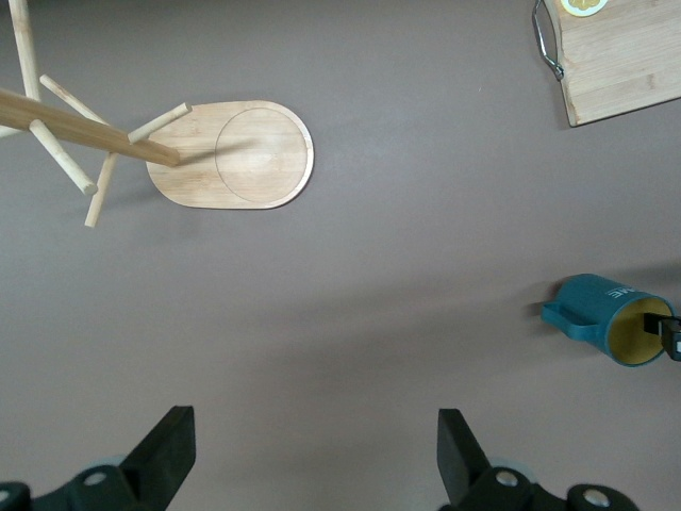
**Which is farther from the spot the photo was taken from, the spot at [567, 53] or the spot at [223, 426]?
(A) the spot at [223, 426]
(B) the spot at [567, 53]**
A

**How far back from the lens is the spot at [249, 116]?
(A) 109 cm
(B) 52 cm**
B

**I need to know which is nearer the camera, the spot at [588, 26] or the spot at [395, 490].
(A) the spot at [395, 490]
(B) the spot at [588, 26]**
B

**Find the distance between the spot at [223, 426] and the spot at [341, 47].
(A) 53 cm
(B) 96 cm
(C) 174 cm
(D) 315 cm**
A

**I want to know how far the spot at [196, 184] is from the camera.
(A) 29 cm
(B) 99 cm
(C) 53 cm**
C

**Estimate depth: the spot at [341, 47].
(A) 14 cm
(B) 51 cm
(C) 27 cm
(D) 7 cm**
B

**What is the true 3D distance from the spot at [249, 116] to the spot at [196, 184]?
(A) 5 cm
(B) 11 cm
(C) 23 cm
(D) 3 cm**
B

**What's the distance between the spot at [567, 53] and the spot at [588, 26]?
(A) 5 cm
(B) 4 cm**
B

